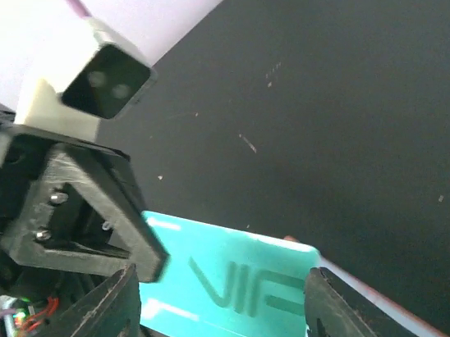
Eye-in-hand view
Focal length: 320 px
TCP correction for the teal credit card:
Right: 0.2 centimetres; down: 3.4 centimetres.
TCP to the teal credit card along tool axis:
2.7 centimetres.
